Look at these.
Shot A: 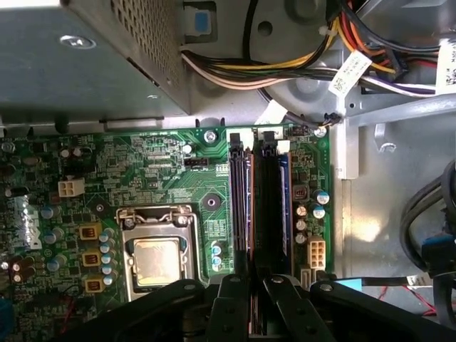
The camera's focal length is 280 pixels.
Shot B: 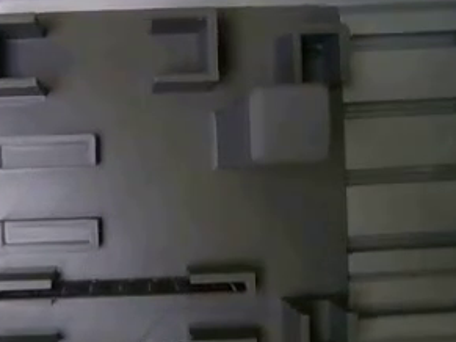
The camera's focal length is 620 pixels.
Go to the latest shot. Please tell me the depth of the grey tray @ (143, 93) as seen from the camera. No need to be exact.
About 350 mm

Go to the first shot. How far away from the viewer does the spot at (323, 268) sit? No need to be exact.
About 183 mm

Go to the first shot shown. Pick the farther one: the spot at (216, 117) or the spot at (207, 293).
The spot at (216, 117)

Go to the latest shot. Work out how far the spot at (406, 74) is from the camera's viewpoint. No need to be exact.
About 384 mm

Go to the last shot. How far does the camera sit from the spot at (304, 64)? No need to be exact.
About 354 mm

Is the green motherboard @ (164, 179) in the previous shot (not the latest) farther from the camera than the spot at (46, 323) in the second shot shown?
No

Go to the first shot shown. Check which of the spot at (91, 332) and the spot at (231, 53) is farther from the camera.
The spot at (231, 53)

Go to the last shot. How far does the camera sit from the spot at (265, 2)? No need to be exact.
About 369 mm

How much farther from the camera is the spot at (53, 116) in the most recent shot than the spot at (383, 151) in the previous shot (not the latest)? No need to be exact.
137 mm

